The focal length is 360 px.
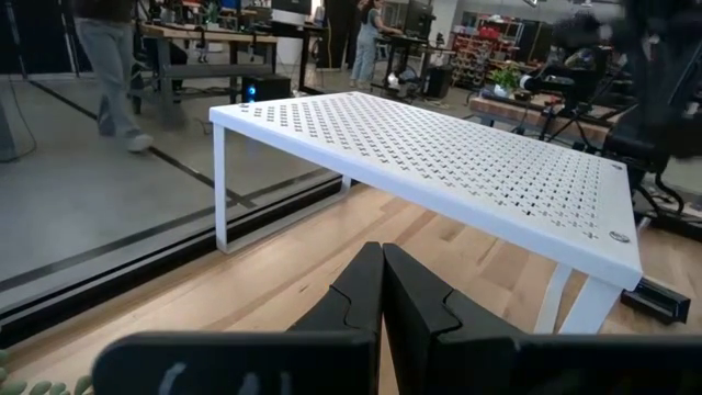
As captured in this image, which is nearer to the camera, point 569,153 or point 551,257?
point 551,257

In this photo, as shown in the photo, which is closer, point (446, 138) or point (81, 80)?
point (446, 138)

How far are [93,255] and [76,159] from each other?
1.193 metres

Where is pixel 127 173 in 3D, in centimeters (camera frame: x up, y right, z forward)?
(17.4, -146.2, 228.3)

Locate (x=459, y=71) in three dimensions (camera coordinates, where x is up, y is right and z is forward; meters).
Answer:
(1.780, 1.455, 4.889)

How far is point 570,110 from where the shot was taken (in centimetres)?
157.6

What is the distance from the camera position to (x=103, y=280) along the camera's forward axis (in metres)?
0.293

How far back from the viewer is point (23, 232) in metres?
1.638

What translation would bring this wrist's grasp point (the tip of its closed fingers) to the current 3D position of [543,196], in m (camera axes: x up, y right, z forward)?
(0.022, 0.112, 0.117)

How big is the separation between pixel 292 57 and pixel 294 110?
4.522m

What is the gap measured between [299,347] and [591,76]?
194.4cm

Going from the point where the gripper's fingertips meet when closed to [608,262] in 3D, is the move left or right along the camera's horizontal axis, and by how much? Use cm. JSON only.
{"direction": "right", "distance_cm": 11.1}

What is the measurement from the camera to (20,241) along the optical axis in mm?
1575

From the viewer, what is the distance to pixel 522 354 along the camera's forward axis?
37mm

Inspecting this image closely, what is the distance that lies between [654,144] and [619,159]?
55 mm

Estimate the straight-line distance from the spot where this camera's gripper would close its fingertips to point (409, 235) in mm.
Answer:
360

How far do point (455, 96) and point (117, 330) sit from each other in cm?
537.8

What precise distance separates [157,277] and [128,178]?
2273 mm

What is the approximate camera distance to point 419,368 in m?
0.068

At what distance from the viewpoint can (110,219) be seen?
5.890ft

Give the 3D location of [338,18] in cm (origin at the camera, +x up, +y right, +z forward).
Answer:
(221.8, -18.5, 429.5)

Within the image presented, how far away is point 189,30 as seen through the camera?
3.027 meters

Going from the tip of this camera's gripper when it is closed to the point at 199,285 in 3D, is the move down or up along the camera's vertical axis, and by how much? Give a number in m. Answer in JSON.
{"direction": "down", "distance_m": 0.059}

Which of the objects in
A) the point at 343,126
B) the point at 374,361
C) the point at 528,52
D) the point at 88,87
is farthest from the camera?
the point at 528,52

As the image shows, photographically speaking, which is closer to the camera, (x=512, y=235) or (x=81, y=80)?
(x=512, y=235)

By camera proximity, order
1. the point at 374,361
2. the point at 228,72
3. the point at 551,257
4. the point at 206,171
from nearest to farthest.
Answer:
the point at 374,361
the point at 551,257
the point at 206,171
the point at 228,72

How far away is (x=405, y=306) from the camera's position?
0.249 feet
